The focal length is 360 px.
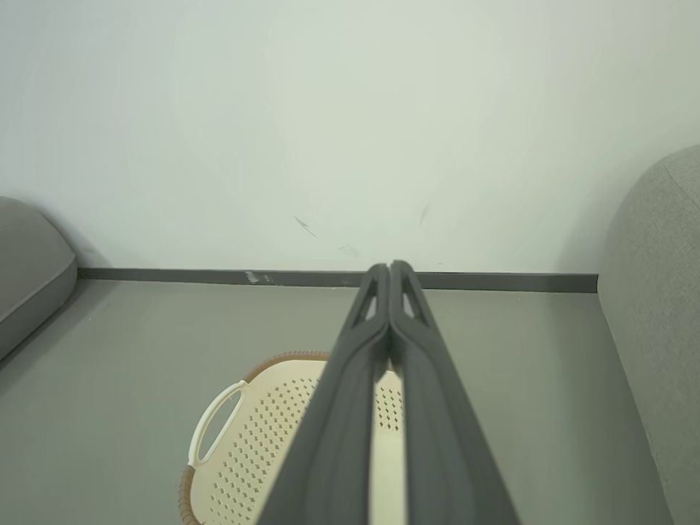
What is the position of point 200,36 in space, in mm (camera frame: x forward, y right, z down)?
(543, -224, -341)

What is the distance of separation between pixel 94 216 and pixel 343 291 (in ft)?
2.146

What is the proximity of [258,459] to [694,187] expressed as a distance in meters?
0.593

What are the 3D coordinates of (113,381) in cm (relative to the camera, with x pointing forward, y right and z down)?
(74.4, -47.7, 24.1)

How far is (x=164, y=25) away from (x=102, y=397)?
67.7 cm

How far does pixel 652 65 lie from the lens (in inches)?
15.34

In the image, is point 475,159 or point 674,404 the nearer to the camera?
point 674,404

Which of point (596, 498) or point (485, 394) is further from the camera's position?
point (485, 394)

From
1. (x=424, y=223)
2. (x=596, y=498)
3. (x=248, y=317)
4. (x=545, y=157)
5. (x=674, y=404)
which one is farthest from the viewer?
(x=248, y=317)

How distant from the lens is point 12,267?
78.6 cm

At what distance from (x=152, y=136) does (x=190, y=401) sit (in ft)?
1.641

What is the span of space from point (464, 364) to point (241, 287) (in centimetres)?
56.3

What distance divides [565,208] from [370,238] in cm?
33.6

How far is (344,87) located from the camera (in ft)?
1.728

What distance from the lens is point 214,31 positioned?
0.532 metres

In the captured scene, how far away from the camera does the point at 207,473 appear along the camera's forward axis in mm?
413

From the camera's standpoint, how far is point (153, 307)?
91.3cm

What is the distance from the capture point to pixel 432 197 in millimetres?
597

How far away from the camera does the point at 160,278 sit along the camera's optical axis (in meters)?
0.984

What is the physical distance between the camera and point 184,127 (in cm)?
66.2

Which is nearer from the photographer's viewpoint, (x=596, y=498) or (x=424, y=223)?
(x=596, y=498)

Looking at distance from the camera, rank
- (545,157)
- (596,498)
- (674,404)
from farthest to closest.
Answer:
(545,157)
(596,498)
(674,404)

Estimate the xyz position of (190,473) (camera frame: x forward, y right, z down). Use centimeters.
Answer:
(39.6, -17.2, 22.9)
